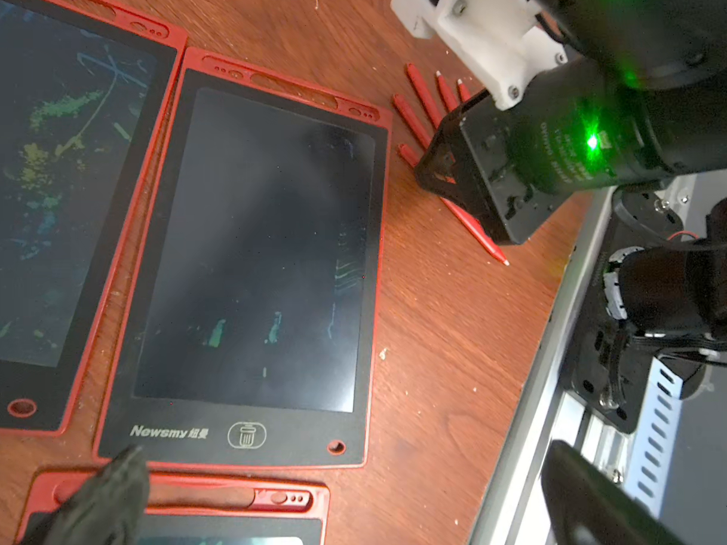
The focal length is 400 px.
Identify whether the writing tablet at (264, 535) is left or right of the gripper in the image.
left

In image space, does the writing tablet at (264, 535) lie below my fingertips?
yep

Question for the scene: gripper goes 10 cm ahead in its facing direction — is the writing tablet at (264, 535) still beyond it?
nope

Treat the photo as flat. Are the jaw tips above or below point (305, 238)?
below

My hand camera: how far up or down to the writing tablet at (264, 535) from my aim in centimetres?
down: 14.2 cm

